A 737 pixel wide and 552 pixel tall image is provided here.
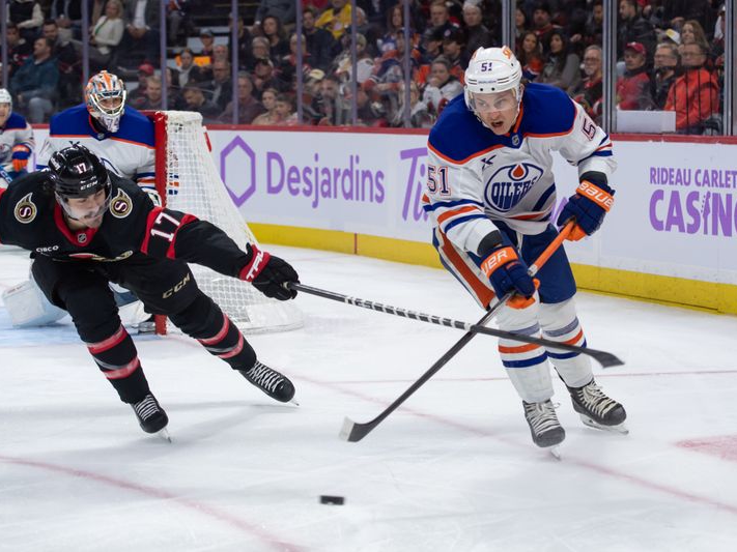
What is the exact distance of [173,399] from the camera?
7.83m

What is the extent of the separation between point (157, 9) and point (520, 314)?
42.7ft

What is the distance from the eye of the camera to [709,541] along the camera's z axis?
496 centimetres

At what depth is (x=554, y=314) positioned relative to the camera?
665cm

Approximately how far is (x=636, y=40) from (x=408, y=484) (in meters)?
6.91

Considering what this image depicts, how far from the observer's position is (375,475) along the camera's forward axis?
5.98 m

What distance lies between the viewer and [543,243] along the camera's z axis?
657cm

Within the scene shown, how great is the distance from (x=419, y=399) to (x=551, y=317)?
116 centimetres

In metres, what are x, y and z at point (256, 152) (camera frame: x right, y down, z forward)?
(-0.79, -0.87, 17.11)

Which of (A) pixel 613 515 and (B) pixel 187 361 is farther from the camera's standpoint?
(B) pixel 187 361

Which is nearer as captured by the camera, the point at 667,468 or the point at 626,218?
the point at 667,468

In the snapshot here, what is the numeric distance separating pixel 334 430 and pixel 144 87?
41.4 feet

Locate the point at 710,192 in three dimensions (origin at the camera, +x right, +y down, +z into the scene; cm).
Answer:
(152, -37, 1079)

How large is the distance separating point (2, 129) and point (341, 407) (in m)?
10.4

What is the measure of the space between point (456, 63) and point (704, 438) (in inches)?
348

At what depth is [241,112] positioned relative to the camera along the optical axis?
18.0m

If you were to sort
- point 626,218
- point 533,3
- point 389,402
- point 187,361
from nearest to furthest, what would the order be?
point 389,402
point 187,361
point 626,218
point 533,3

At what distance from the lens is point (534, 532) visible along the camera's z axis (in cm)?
508

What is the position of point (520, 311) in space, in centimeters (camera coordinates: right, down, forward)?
(39, 9, 616)

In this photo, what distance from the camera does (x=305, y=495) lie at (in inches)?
222

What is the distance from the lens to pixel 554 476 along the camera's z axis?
19.5ft

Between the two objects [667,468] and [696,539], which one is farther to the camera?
[667,468]

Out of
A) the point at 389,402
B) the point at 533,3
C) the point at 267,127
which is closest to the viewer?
the point at 389,402
